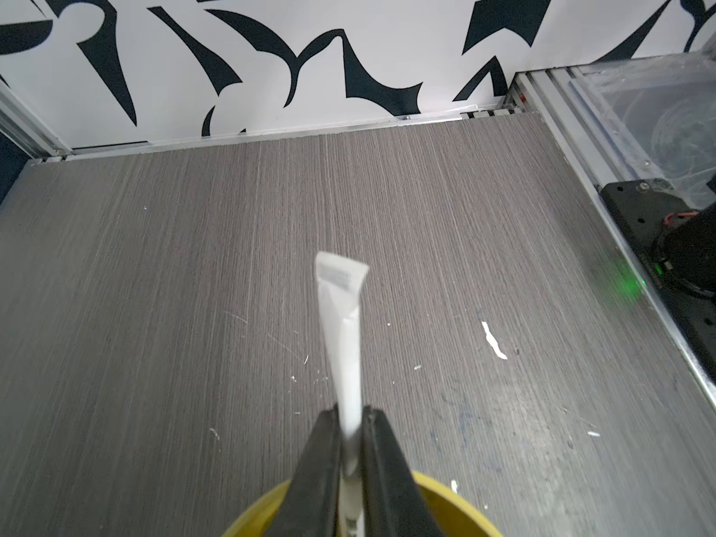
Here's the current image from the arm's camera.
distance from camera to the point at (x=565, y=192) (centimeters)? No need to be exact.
That's 36 cm.
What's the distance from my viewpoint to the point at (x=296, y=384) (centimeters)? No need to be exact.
It's 26 cm away.
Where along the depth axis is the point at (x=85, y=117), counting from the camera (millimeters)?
Estimated at 420 mm.
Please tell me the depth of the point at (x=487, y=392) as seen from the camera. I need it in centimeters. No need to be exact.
Looks like 26 cm.
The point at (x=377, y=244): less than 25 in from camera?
yes
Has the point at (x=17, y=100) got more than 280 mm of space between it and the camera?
yes
